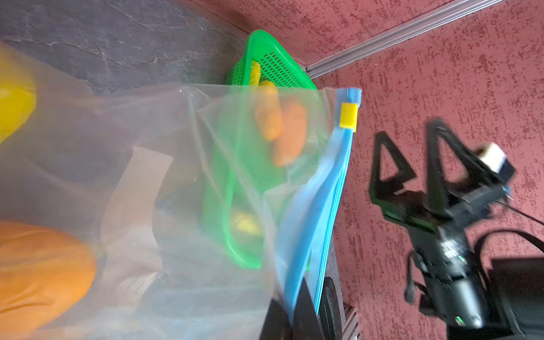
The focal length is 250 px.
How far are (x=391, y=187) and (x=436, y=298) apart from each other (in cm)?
12.1

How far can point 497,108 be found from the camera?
53.4 centimetres

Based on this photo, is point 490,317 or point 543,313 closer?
point 543,313

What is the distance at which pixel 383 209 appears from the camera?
0.946ft

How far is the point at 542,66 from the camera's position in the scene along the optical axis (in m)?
0.481

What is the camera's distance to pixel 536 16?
0.479 meters

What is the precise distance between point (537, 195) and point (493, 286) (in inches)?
18.25

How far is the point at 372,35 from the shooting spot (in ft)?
2.157

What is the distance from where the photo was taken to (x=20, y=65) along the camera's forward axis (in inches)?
10.14

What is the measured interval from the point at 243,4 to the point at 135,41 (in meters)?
0.227

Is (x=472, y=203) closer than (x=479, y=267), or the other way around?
(x=472, y=203)

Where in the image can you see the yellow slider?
(348, 116)

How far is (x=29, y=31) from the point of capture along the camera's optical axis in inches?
10.41

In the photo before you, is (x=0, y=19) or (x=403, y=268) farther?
(x=403, y=268)

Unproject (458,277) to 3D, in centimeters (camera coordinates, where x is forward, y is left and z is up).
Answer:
(24.1, -18.7, -10.1)

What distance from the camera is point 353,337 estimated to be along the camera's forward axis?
74.5 cm

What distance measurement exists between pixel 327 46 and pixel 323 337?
73.5cm

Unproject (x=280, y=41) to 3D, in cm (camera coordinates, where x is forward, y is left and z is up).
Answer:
(61.5, -2.3, 31.4)
